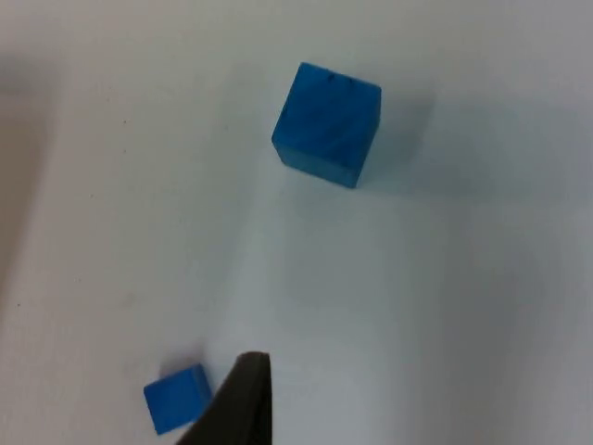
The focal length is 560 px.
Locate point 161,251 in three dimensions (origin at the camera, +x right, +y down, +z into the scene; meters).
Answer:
(-0.086, 0.008, 0.363)

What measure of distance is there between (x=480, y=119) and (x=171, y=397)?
24.9 centimetres

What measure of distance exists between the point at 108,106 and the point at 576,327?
32.6 cm

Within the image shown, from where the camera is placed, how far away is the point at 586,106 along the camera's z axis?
0.348m

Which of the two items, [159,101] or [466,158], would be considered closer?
[466,158]

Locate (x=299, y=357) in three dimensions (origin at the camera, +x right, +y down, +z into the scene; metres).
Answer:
(0.003, 0.072, 0.340)

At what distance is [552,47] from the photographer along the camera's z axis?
35.8 centimetres

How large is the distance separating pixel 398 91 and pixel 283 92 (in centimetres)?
7.5

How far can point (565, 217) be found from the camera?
337 millimetres

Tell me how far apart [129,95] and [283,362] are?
0.680 ft

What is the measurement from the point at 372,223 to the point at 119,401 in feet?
0.625

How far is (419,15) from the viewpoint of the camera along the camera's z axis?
37.3 centimetres

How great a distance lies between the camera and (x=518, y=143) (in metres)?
0.349

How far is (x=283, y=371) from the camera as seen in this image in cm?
34.0

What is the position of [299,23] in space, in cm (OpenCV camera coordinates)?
(0.3, -14.5, 38.2)

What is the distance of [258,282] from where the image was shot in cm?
35.2

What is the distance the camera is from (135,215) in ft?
1.215

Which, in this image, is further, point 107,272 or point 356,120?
point 107,272

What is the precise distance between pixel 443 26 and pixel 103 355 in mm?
302

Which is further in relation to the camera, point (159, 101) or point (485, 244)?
point (159, 101)

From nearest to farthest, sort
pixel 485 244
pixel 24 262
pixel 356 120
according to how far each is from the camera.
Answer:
pixel 356 120 < pixel 485 244 < pixel 24 262

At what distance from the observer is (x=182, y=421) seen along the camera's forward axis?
1.035 feet

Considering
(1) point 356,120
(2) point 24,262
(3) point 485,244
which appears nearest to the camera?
(1) point 356,120
